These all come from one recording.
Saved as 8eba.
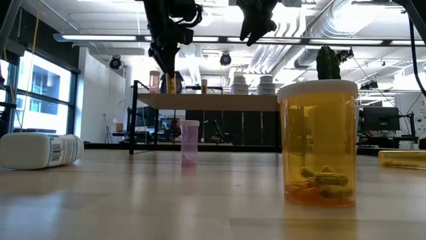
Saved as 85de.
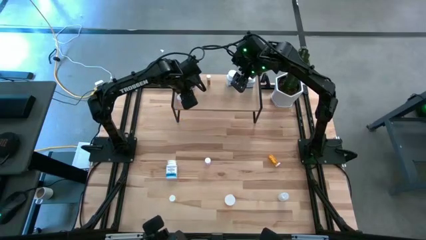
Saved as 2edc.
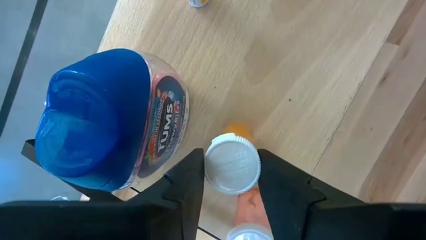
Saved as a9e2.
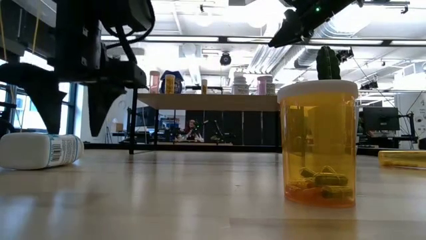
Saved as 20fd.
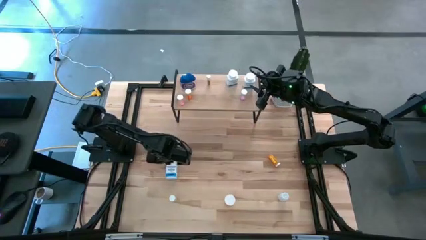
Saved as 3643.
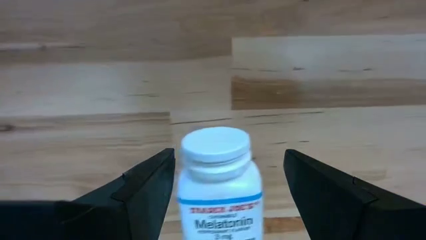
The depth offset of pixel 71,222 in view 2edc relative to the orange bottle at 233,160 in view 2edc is -6.2cm.
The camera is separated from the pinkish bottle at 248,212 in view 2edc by 15.9cm.
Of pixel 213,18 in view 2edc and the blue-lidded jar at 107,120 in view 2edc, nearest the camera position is the blue-lidded jar at 107,120 in view 2edc.
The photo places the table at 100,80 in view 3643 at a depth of 13.1cm.
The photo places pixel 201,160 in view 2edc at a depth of 9.1cm.
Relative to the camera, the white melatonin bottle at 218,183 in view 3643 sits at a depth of 11.9cm.
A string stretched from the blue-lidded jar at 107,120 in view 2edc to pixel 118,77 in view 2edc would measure 1.8cm.
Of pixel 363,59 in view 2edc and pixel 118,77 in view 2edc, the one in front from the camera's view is pixel 118,77 in view 2edc.
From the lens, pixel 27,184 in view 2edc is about 143.0cm away.
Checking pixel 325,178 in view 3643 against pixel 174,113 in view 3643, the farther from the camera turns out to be pixel 174,113 in view 3643.
